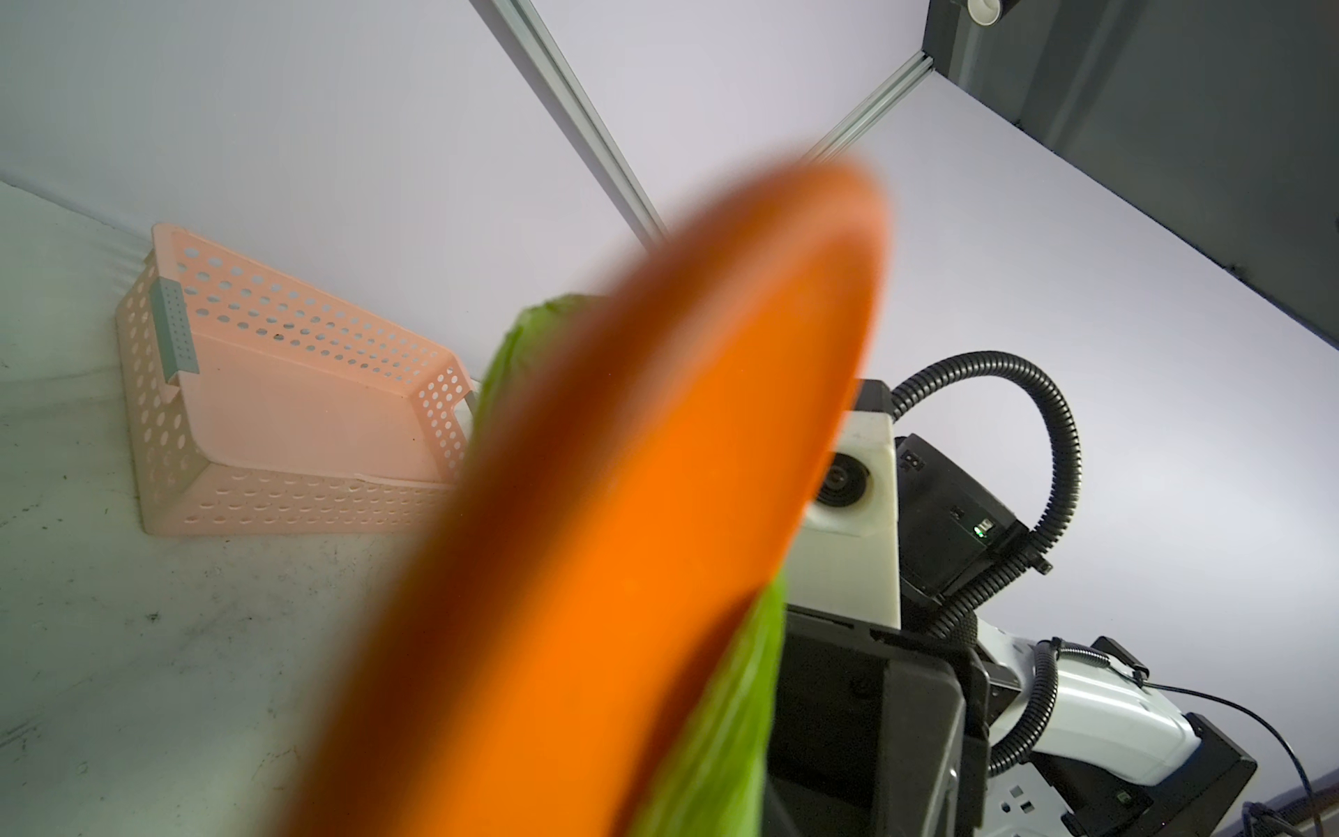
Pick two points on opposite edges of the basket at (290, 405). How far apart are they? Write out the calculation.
Physical span ≈ 21.5 cm
Edge pixels: (292, 277), (295, 532)
Span in pixels = sqrt((295 - 292)^2 + (532 - 277)^2) = 255 px
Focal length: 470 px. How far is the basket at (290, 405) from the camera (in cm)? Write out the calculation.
Depth = focal length * physical span / span in pixels = 470 * 21.5 / 255 = 39.6 cm
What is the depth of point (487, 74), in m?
0.498
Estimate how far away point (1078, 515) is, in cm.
65.9
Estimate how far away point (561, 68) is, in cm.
51.4
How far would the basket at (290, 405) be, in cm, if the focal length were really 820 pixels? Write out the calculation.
Depth = focal length * physical span / span in pixels = 820 * 21.5 / 255 = 69.1 cm
